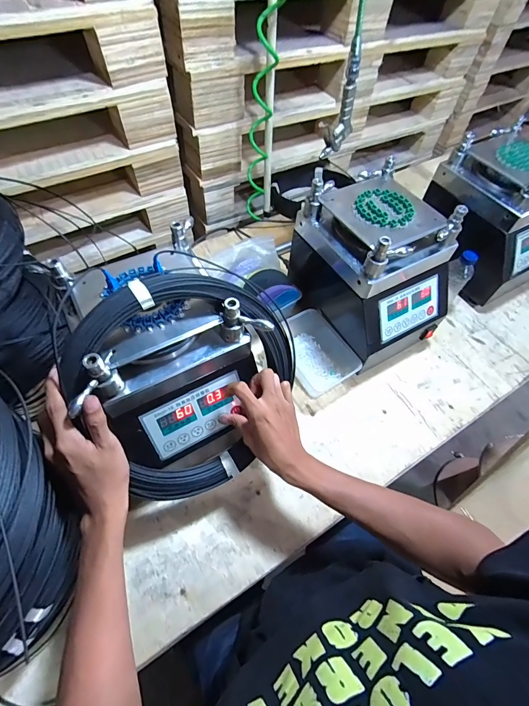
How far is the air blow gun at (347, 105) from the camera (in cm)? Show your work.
Edge pixels: (361, 40), (321, 160)
Actual size ≈ 23.4 cm
Apparent size = √((361 − 321)² + (160 − 40)²) = 126 px
Focal length ≈ 330 px
Depth = focal length × actual size / apparent size = 330 × 23.4 / 126 = 61.3 cm
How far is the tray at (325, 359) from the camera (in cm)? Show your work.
Edge pixels: (292, 316), (337, 385)
Actual size ≈ 17.6 cm
Apparent size = √((337 − 292)² + (385 − 316)²) = 82 px
Depth = focal length × actual size / apparent size = 330 × 17.6 / 82 = 70.8 cm
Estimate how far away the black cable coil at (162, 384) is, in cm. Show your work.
Edge pixels: (59, 379), (293, 379)
Actual size ≈ 33.4 cm
Apparent size = 293 − 59 = 234 px
Depth = focal length × actual size / apparent size = 330 × 33.4 / 234 = 47.1 cm
